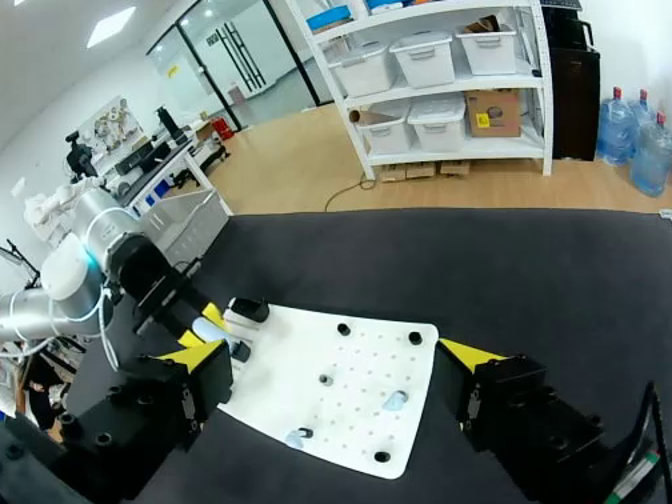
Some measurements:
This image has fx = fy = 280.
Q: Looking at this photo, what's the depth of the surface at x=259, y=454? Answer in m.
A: That's 0.240 meters.
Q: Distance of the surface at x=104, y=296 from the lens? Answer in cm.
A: The depth is 31.3 centimeters.
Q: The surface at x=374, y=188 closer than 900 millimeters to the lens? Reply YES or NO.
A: NO
